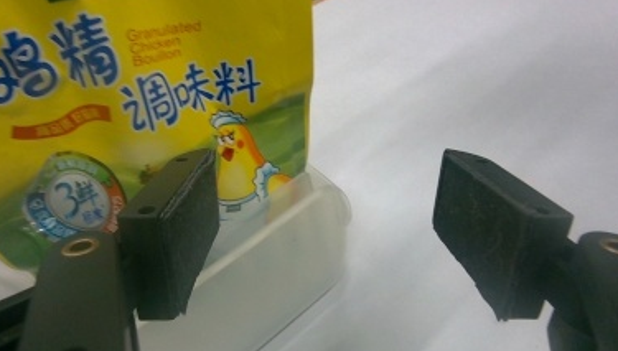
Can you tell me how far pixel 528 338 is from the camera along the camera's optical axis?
17.0 cm

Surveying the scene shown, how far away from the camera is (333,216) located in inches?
9.40

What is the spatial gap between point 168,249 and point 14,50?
9.7 cm

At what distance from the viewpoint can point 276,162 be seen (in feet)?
0.59

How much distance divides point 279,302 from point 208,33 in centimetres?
14.3

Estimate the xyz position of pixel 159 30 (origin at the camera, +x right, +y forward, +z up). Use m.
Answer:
(-0.055, 0.131, 0.053)

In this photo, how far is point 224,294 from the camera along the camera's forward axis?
20.7 cm

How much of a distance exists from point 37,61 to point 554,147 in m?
0.30

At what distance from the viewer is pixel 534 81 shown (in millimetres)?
319

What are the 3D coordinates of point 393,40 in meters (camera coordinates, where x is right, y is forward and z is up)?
(0.097, 0.418, 0.156)

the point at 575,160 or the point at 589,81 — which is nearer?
the point at 575,160

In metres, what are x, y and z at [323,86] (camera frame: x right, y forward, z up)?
(0.015, 0.368, 0.091)

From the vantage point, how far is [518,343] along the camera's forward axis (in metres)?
0.17

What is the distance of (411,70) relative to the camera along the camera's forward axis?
36.4 cm

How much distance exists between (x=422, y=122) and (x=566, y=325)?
24.9 centimetres

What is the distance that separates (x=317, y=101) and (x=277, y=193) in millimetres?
187

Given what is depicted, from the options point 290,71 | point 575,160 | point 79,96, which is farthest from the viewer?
point 575,160

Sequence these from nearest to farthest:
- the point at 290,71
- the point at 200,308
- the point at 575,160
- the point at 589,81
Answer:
the point at 290,71 → the point at 200,308 → the point at 575,160 → the point at 589,81

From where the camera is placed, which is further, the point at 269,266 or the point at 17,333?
the point at 269,266

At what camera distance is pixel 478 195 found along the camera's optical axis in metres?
0.09

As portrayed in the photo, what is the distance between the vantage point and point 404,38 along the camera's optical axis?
41.8cm

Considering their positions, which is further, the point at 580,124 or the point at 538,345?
the point at 580,124

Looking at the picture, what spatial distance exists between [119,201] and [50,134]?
0.116 feet
